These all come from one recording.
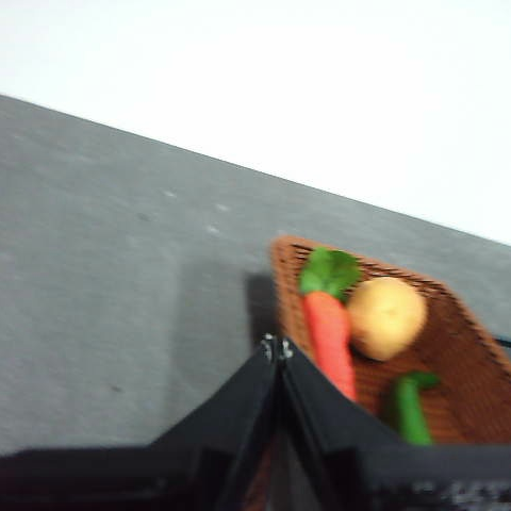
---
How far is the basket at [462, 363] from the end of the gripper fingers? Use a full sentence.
The basket at [462, 363] is located 0.344 m from the end effector's fingertips.
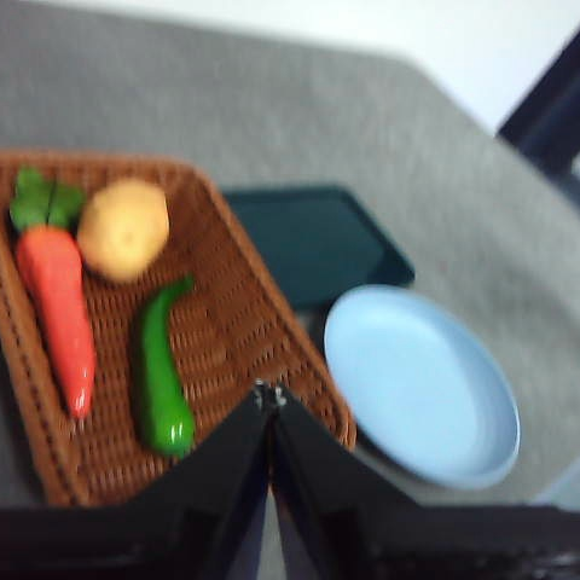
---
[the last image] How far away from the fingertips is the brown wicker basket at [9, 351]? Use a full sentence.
Distance from the claw tips to the brown wicker basket at [9, 351] is estimated at 0.226 m.
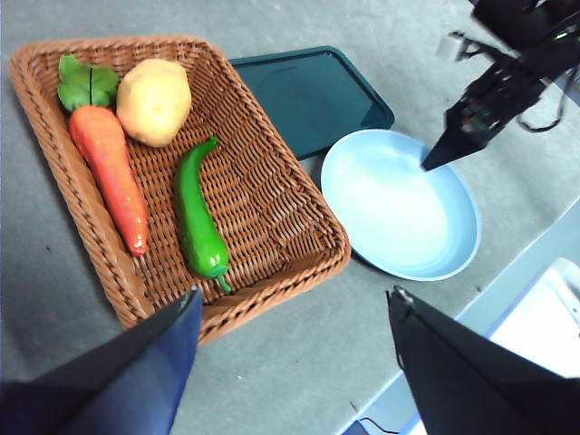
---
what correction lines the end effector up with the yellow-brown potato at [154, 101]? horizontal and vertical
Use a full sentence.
Lining the jaws up with the yellow-brown potato at [154, 101] requires a translation of 0.122 m left and 0.041 m up.
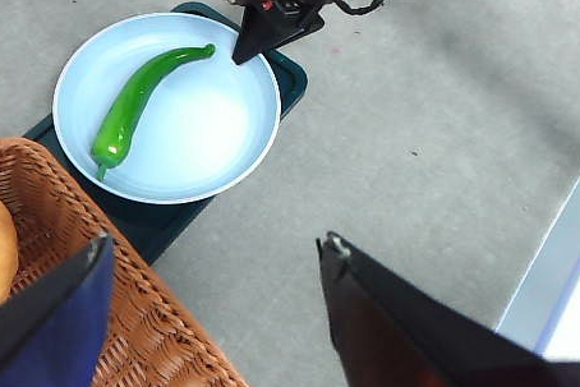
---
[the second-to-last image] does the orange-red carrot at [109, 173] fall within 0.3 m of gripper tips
yes
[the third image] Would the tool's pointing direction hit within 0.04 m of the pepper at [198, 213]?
no
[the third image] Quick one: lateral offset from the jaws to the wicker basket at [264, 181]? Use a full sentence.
For the fingers to line up with the wicker basket at [264, 181], the hand should shift 0.033 m left.
